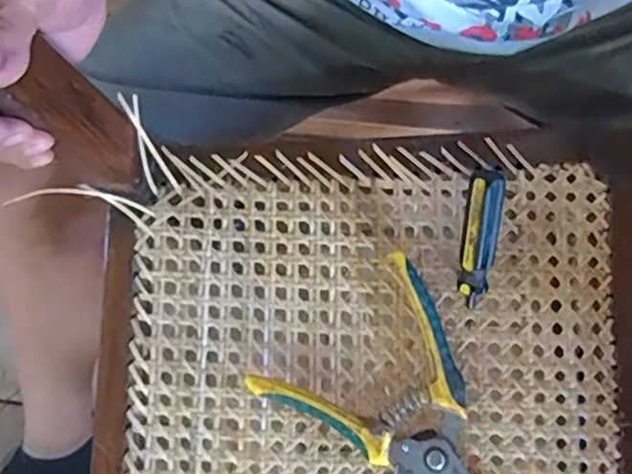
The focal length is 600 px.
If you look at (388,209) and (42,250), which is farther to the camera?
(42,250)

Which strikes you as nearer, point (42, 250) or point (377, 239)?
point (377, 239)

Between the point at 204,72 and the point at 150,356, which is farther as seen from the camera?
the point at 204,72

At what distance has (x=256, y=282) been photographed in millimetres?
433

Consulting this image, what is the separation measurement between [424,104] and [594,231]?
32.2 centimetres

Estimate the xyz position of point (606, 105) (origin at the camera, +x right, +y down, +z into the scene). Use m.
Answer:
(0.228, -0.103, 0.466)

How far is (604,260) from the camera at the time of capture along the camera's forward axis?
420 millimetres

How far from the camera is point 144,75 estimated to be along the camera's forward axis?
0.491 metres

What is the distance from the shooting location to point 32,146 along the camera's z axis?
13.09 inches

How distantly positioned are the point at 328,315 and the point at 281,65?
0.708ft

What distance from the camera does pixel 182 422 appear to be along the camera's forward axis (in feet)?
1.377

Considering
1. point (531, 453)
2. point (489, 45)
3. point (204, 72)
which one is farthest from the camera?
point (204, 72)

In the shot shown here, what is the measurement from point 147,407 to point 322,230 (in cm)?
17.6

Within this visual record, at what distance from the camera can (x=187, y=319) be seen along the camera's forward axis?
432 millimetres

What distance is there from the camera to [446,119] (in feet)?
2.270

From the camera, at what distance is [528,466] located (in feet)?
1.303

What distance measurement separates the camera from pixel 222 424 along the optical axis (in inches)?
16.43

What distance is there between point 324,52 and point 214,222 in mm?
176

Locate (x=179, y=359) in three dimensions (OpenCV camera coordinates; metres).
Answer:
(-0.096, 0.086, 0.426)

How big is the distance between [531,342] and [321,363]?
147 mm

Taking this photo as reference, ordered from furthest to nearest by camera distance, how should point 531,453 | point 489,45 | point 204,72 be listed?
1. point 204,72
2. point 489,45
3. point 531,453

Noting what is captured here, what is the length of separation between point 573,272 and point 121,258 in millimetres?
328

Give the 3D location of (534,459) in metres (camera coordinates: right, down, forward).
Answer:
(0.148, 0.151, 0.398)
